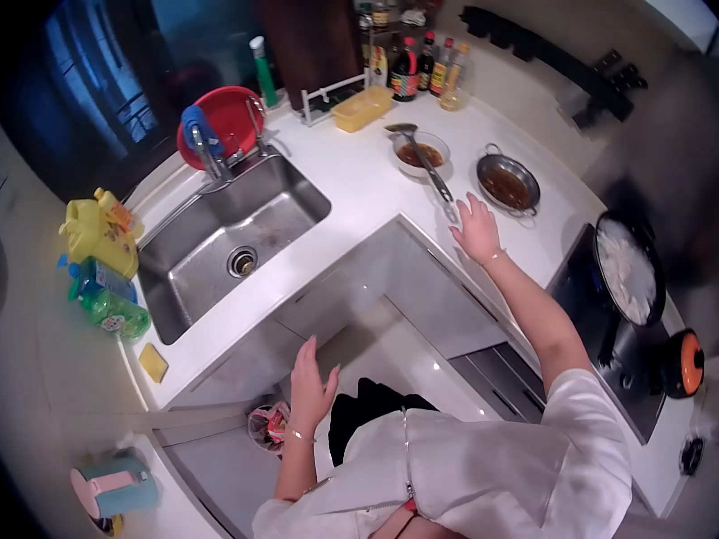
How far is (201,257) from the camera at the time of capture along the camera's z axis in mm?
867

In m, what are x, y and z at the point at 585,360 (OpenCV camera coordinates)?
(0.299, 0.121, 0.262)

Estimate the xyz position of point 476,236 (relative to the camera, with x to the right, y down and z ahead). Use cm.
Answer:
(21.6, -6.3, 47.5)

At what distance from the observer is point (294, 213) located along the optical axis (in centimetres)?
92.8

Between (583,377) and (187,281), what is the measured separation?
1.07m

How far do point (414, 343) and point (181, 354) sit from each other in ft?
3.66

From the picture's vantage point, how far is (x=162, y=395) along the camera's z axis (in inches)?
19.36

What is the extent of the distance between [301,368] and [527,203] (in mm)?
733

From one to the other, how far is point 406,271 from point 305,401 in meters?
0.66

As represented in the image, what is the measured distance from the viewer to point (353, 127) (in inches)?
31.72

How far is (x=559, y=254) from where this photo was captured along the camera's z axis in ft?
2.06

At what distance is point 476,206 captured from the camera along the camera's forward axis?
494 mm

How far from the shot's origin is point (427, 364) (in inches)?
53.14

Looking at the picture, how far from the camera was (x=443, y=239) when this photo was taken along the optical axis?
656 millimetres

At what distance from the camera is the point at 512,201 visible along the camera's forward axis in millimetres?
683

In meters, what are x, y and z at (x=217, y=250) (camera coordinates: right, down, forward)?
(-0.502, -0.070, 0.878)
